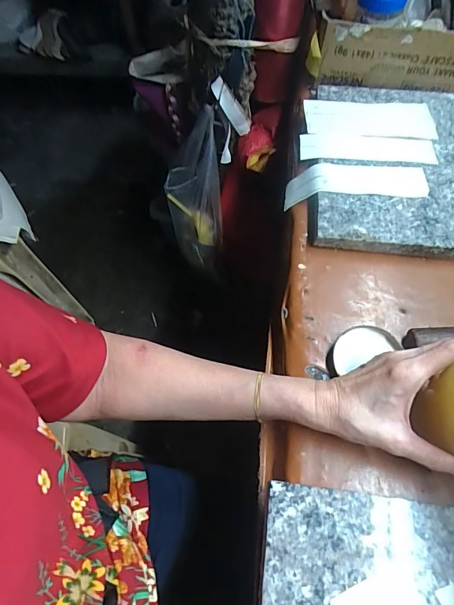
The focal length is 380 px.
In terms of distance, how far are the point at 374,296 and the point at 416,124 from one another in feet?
0.885

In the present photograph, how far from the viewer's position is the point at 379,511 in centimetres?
30.4

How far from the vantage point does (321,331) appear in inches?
15.98

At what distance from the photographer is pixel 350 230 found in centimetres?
44.2

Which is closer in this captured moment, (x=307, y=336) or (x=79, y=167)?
(x=307, y=336)

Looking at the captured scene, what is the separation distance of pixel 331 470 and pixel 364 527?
0.049 m

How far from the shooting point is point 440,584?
0.918ft

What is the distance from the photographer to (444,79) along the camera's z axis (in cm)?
55.3

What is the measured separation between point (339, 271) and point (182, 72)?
501 mm

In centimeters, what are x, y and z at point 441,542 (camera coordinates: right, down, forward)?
(16.4, 18.4, 29.3)

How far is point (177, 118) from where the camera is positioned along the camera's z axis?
0.754 m

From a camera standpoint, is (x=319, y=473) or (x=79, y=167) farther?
(x=79, y=167)

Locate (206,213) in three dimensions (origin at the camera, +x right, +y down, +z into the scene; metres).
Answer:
(-0.044, -0.186, 0.802)

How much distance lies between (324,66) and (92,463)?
1.982 feet

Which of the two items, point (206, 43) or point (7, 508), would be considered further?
point (206, 43)

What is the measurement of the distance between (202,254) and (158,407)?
0.549 meters

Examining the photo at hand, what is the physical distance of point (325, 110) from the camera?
54.5 centimetres

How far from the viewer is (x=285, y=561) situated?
28.9 centimetres

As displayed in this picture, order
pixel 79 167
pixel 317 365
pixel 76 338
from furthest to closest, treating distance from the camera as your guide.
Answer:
1. pixel 79 167
2. pixel 317 365
3. pixel 76 338

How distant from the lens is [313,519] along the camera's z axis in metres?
0.303

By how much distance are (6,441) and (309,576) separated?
0.768 feet

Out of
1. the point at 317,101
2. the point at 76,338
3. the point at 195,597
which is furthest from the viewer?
the point at 317,101

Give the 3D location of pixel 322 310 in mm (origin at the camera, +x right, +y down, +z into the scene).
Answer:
(105, 9, 419)
